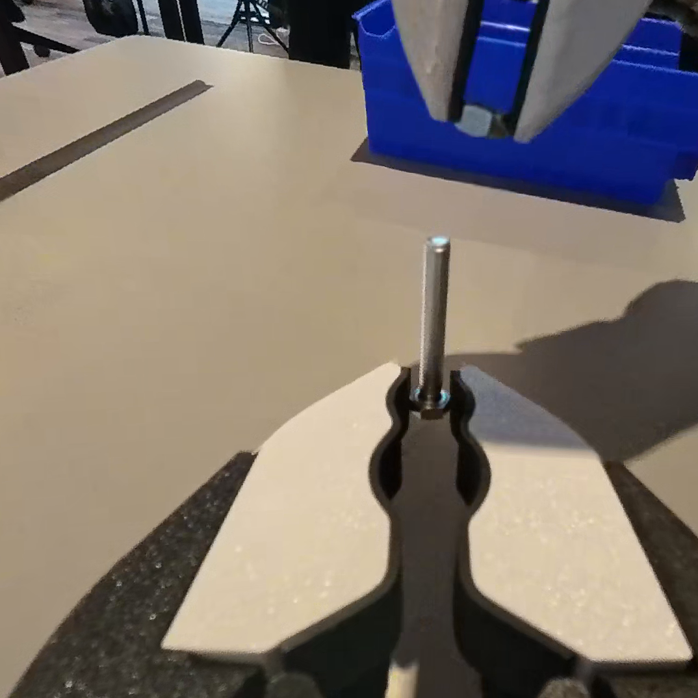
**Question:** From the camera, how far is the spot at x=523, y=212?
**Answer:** 43 centimetres

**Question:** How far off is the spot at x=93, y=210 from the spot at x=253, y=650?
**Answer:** 41 centimetres

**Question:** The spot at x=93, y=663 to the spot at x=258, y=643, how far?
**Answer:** 2 centimetres

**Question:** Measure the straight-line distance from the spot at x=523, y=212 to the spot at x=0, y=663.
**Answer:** 42 centimetres

